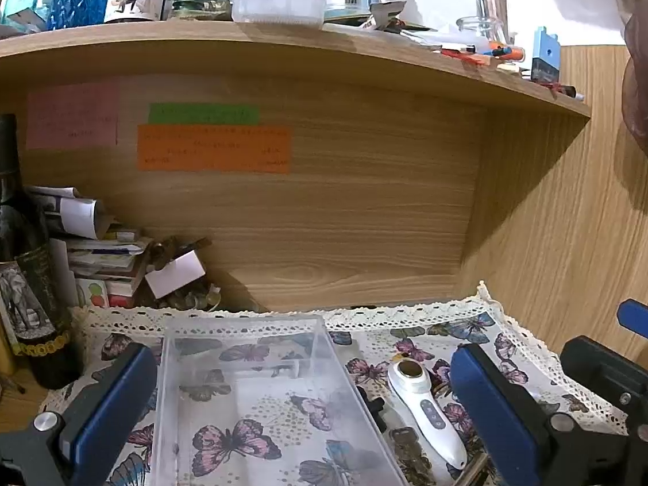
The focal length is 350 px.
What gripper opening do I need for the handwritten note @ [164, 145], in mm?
61 mm
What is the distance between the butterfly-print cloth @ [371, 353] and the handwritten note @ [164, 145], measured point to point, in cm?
38.2 cm
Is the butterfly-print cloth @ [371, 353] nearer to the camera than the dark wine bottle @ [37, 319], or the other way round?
The dark wine bottle
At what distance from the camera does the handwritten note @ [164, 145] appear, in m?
0.425 m
